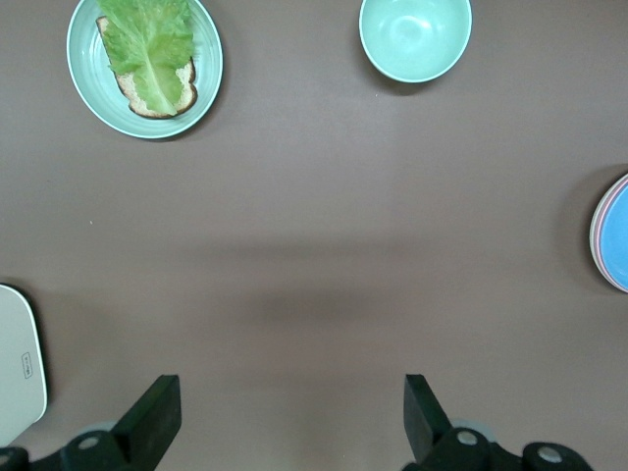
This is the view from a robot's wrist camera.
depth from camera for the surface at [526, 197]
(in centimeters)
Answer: 54.2 centimetres.
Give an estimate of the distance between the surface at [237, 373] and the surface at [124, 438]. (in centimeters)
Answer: 51.2 centimetres.
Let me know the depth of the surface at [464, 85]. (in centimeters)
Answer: 51.3 centimetres.
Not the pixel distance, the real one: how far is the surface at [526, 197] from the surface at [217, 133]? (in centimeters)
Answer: 44.7 centimetres.
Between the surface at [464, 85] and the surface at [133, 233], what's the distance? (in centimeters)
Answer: 51.1 centimetres.
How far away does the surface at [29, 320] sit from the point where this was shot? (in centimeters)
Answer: 56.4 centimetres.
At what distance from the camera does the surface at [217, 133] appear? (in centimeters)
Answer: 52.6 centimetres.
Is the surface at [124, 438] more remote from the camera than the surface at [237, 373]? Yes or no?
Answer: No.
